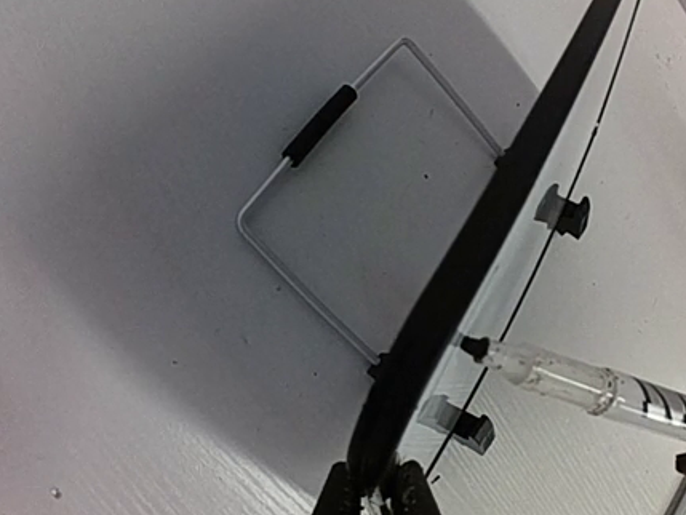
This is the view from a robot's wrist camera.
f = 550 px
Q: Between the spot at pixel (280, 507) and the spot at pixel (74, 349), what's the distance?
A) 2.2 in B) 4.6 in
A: B)
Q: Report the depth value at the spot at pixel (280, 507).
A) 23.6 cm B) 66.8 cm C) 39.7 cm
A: A)
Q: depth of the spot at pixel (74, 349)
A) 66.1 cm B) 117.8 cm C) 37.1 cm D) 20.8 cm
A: D)
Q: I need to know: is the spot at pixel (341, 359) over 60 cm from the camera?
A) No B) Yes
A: A)
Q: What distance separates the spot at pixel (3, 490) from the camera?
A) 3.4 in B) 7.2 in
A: B)
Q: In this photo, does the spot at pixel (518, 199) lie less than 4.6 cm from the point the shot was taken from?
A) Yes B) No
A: B)
